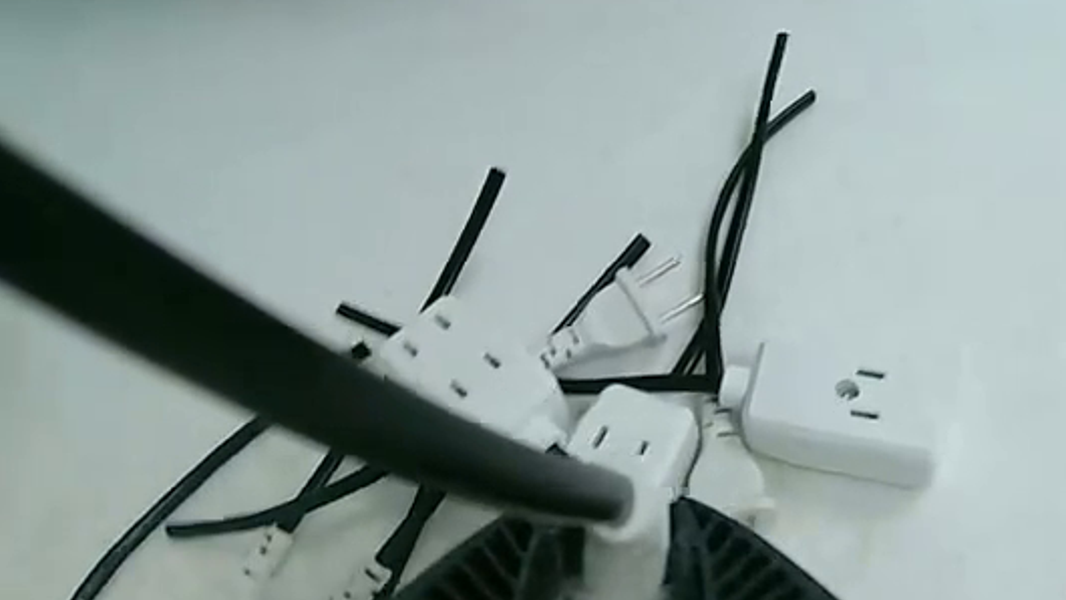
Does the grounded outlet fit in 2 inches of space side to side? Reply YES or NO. YES
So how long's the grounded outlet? 2.3 inches
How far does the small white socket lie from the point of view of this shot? 9.4 inches
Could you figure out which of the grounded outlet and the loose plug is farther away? the loose plug
